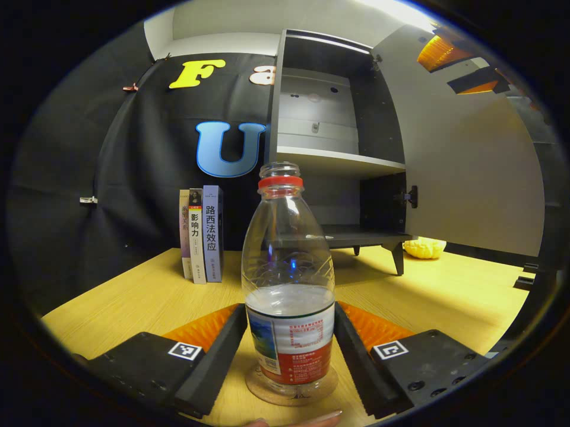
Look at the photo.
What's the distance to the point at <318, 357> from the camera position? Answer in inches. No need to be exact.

About 4 in.

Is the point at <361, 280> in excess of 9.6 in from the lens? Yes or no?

Yes.

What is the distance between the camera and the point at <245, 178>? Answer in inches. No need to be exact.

About 31 in.

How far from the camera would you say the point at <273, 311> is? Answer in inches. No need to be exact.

About 4 in.

